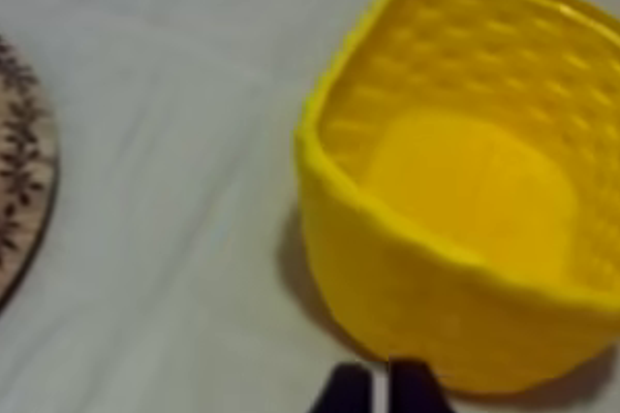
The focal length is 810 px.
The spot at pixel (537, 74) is 0.051 metres above the table.
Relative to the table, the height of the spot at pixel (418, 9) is 0.079 metres.
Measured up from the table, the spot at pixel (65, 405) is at 0.000 metres.
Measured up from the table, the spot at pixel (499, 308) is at 0.092 metres.
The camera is 0.331 metres above the table.
